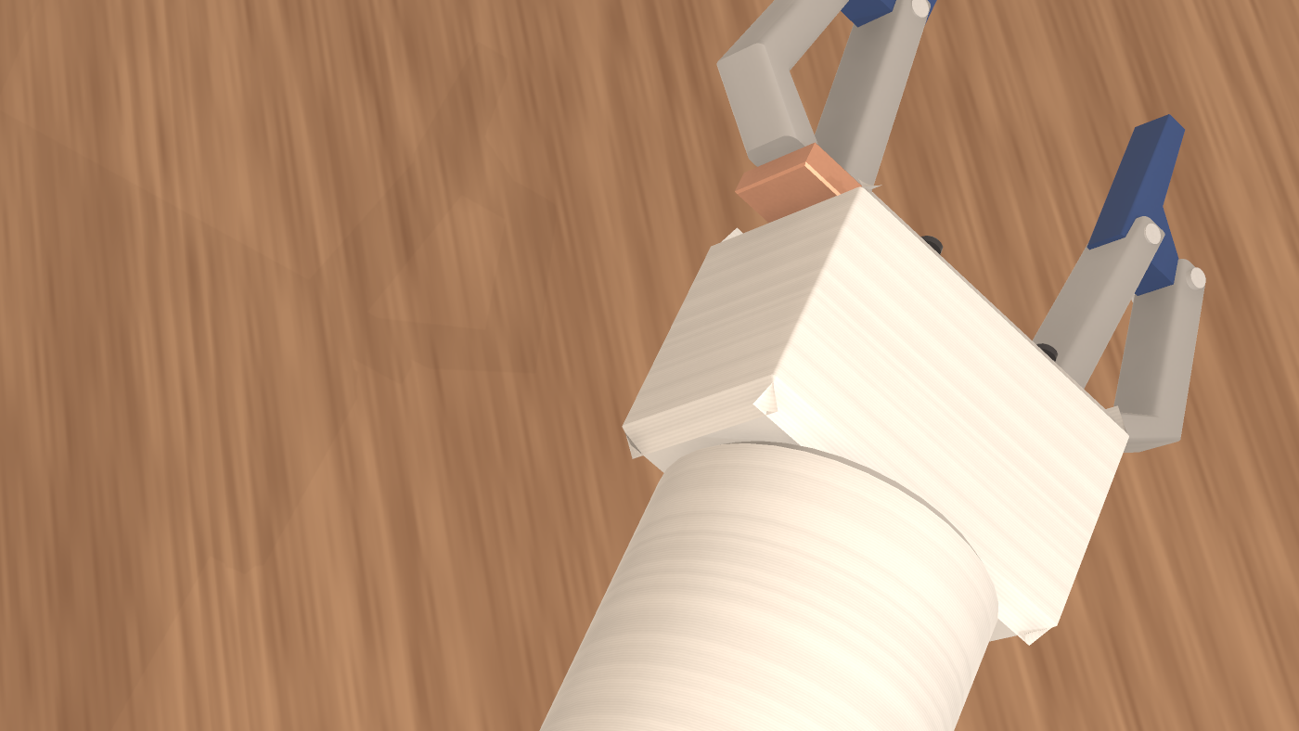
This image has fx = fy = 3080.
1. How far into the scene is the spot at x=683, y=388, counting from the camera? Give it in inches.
Estimated at 23in.
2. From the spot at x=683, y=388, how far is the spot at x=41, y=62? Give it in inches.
Close to 16in.
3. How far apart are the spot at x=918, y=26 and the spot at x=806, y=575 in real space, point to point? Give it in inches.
I get 5in.
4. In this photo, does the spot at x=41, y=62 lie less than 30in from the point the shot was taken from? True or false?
false
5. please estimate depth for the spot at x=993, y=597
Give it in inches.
It's roughly 22in from the lens.
